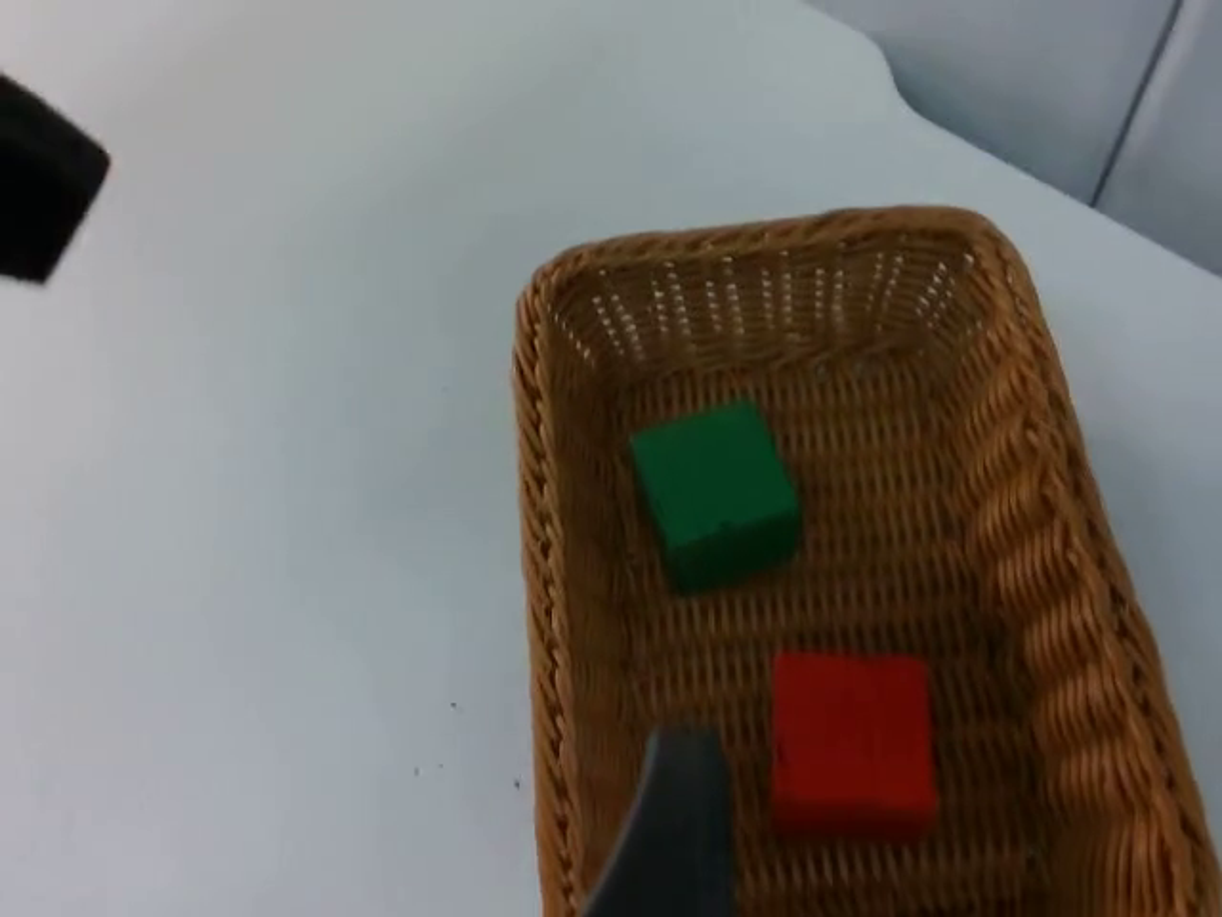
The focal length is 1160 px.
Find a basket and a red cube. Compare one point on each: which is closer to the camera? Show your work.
Basket: pixel (762, 237), depth ≈ 45.7 cm
Red cube: pixel (854, 738), depth ≈ 36.2 cm
Comparison: 36.2 < 45.7
Answer: red cube
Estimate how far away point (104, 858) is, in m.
0.428
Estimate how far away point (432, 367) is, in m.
0.518
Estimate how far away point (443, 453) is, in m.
0.497
